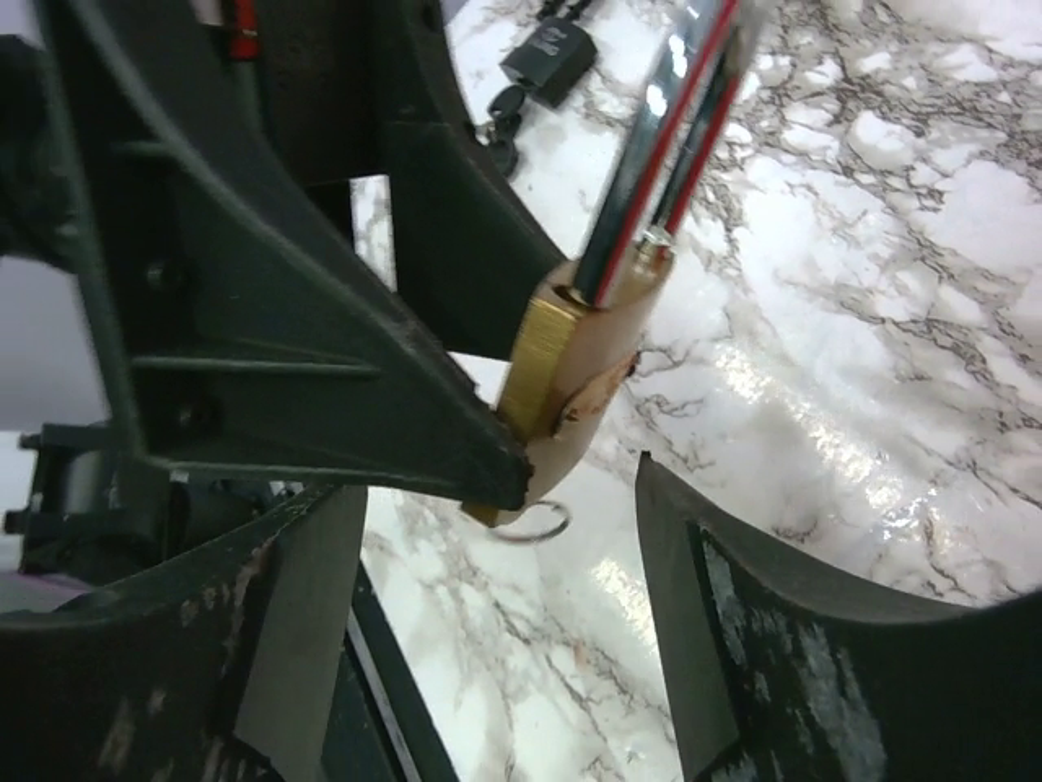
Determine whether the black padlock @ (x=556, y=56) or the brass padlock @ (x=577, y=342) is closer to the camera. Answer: brass padlock
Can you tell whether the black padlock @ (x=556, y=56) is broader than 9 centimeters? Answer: Nope
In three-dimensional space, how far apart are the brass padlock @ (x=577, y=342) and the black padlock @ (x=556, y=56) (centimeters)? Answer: 37.4
